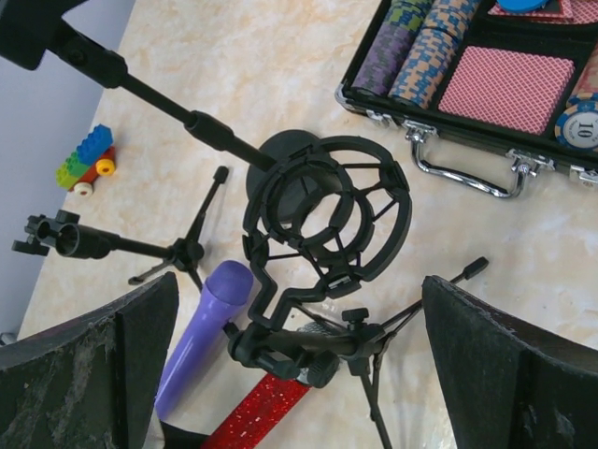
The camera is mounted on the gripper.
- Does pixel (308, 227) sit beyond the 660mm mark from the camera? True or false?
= false
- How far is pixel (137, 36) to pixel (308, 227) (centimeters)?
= 55.5
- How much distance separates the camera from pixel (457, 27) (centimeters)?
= 35.3
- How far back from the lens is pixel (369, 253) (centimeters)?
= 39.2
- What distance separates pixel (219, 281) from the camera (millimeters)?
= 409
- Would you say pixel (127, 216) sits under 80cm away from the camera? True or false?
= true
